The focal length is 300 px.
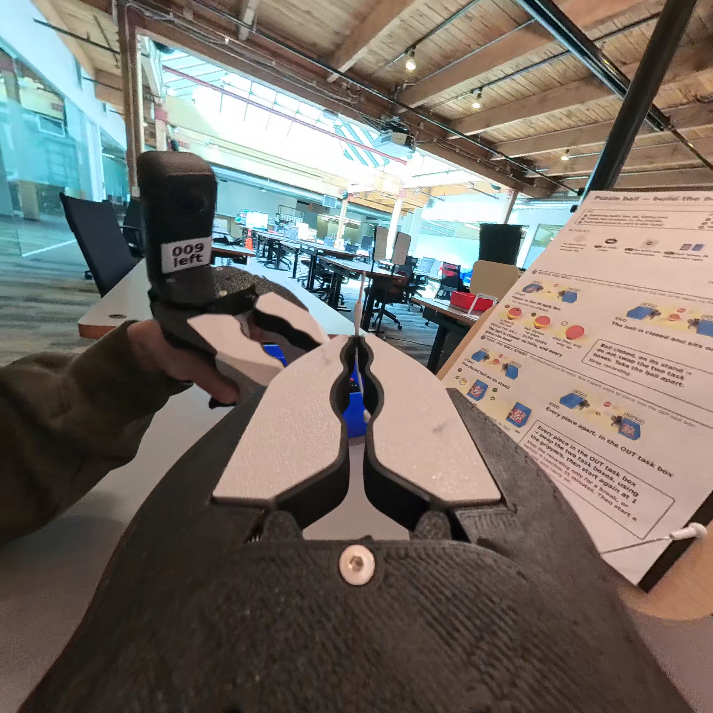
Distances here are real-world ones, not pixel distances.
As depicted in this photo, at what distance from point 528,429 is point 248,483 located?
378 millimetres

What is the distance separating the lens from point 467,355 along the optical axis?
46.3 centimetres

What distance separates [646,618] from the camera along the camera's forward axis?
339 millimetres

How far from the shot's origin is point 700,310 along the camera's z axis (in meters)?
0.308

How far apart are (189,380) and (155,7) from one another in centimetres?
555.1

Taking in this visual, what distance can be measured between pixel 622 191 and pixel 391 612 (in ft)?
2.031

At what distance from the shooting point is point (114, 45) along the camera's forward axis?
4.260 m

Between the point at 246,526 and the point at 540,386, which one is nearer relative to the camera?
the point at 246,526

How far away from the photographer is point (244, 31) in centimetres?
375.9

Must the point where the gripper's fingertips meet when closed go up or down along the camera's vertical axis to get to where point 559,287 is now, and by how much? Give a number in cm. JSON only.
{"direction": "up", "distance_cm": 8.8}

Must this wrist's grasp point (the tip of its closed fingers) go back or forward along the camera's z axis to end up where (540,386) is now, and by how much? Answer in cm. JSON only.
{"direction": "forward", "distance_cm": 22.9}

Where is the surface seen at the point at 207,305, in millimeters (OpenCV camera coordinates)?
(-107, -36, 214)

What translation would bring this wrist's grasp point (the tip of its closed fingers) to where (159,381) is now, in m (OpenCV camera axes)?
(-0.176, 0.031, 0.123)

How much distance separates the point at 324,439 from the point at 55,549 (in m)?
0.385

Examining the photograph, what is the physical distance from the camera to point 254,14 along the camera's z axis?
3.418 m

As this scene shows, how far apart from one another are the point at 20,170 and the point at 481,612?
6.354 meters

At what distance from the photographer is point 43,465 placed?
248mm

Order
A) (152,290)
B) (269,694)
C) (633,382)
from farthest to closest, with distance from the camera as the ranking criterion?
(633,382), (152,290), (269,694)

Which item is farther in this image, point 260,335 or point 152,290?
point 260,335

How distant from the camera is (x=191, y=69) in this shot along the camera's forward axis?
4503 millimetres

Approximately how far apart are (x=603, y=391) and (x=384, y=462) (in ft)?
1.213

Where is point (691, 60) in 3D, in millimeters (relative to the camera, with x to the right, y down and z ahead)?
(3319, -2936, 2966)

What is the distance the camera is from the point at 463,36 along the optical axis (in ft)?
11.399

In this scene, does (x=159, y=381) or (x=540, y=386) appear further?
(x=540, y=386)

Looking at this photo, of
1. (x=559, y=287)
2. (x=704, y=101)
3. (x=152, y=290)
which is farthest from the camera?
(x=704, y=101)

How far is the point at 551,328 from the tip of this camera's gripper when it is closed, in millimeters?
363

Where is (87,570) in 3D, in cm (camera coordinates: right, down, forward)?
(-24.8, 19.8, 27.6)
